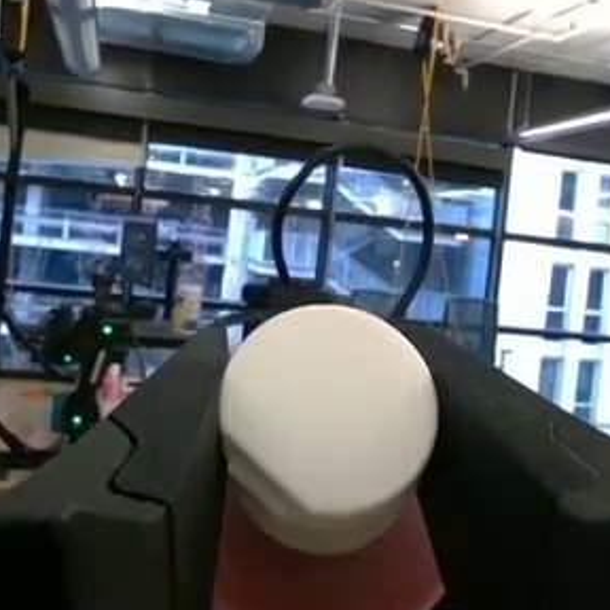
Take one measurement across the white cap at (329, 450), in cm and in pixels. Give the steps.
True span ~ 3.1 cm
Edges: (329, 306), (329, 553)
Span in the image = 553 - 306 = 247 px
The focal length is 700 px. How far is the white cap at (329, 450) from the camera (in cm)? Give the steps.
Depth = focal length * true span / span in the image = 700 * 3.1 / 247 = 8.8 cm
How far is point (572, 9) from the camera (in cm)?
379.7
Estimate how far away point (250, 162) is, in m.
4.322
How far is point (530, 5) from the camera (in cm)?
382.9
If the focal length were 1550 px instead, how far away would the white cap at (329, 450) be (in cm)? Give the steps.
Depth = focal length * true span / span in the image = 1550 * 3.1 / 247 = 19.5 cm
